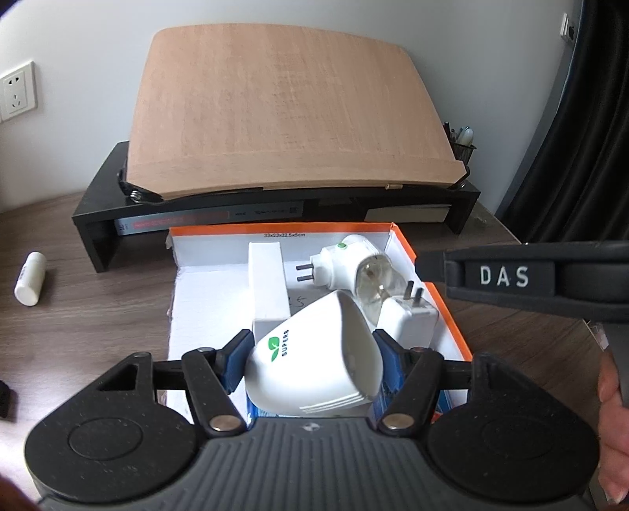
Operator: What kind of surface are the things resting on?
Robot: They are on a brown wood-grain desk or tabletop.
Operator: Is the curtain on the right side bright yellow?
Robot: No, the curtain on the right is black.
Operator: How much distance separates the camera from the tilted wooden board at pixel <291, 110>? Measure in mm. Roughly is fine.
Robot: 286 mm
Operator: Say which is more distant from the camera: the black desk riser at pixel <102, 232> or the orange box at pixel <453, 326>.
Robot: The black desk riser
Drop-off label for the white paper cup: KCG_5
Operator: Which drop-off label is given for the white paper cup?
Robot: The drop-off label for the white paper cup is KCG_5.
Operator: does pixel <186, 304> sit closer to the lens than the charger at pixel <409, 318> does
Robot: No
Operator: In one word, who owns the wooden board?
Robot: Unknown
